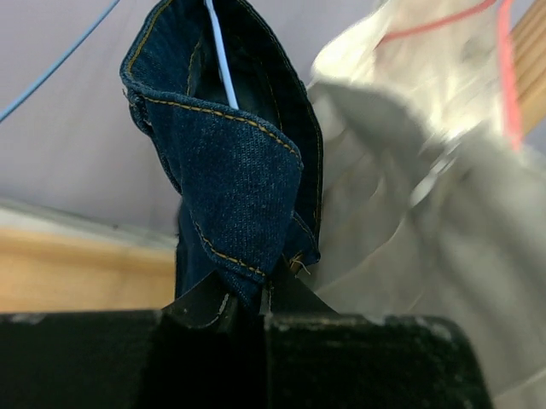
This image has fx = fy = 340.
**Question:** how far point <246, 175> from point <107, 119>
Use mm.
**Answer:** 439

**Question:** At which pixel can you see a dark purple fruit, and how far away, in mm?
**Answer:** Dark purple fruit not visible

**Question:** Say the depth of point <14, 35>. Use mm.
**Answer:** 387

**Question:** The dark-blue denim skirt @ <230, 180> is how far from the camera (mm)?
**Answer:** 94

